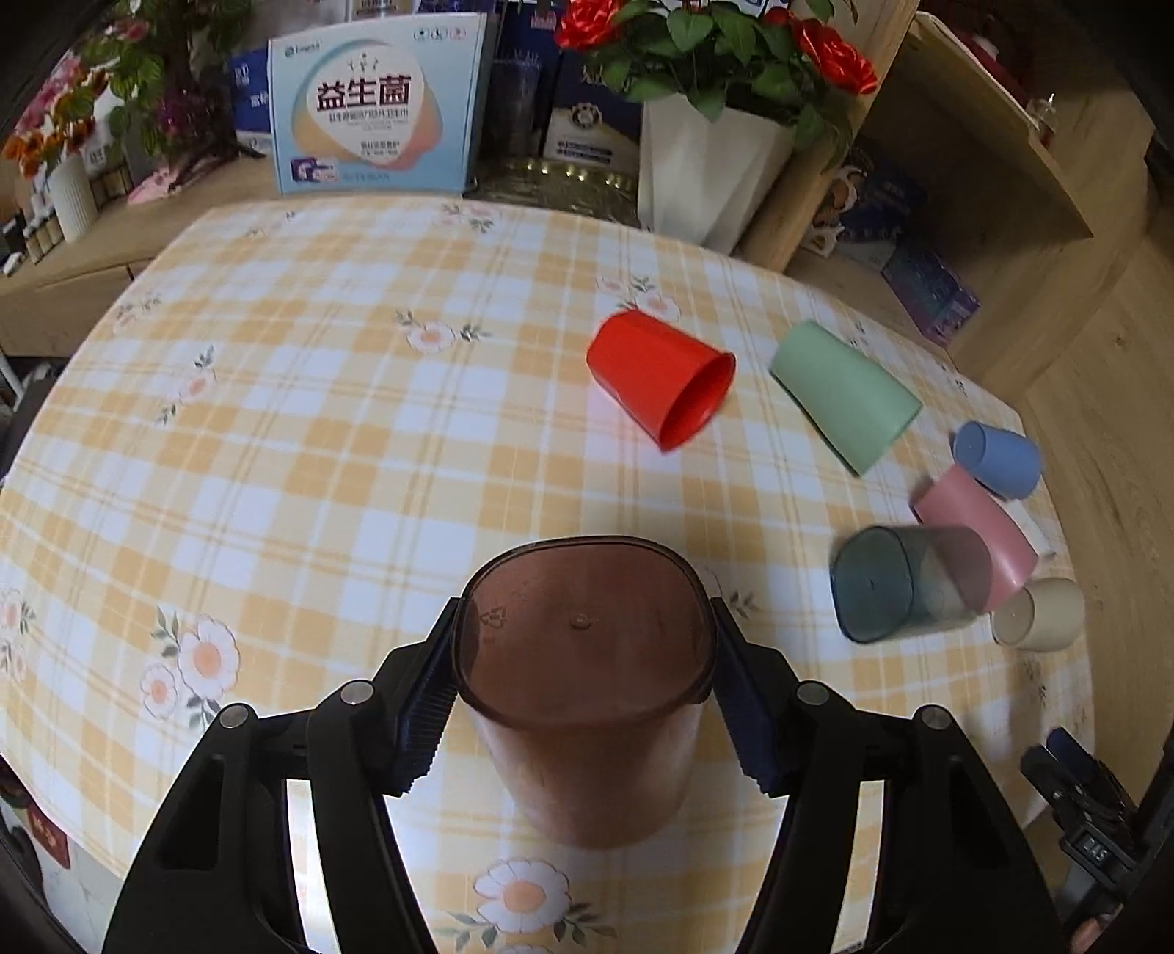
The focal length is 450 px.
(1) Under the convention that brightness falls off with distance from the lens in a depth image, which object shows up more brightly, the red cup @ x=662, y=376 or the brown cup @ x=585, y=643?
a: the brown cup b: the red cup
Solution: a: the brown cup
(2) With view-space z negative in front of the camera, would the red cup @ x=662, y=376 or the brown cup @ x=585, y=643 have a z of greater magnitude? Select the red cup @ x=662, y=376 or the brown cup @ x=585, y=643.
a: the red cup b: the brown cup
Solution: a: the red cup
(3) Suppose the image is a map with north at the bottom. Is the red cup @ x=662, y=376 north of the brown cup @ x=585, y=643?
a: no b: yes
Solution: a: no
